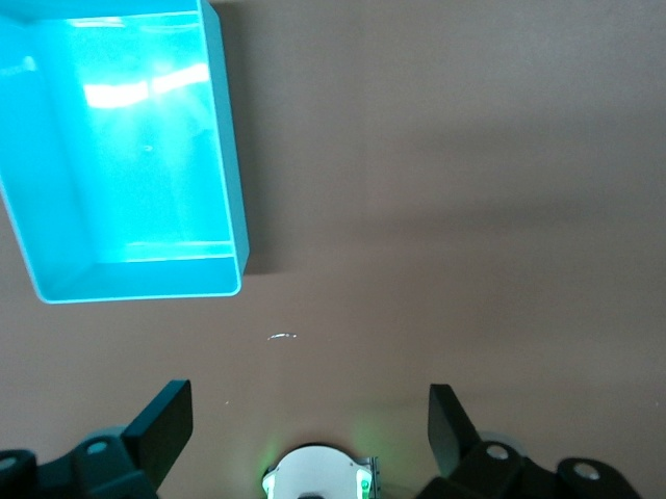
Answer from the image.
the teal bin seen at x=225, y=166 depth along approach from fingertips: 27.8 centimeters.
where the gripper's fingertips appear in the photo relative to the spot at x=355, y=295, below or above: Below.
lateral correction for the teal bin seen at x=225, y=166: Left.
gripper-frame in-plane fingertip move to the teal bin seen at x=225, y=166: Left 10.9 centimeters / up 13.1 centimeters.
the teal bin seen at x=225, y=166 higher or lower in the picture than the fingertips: Higher.
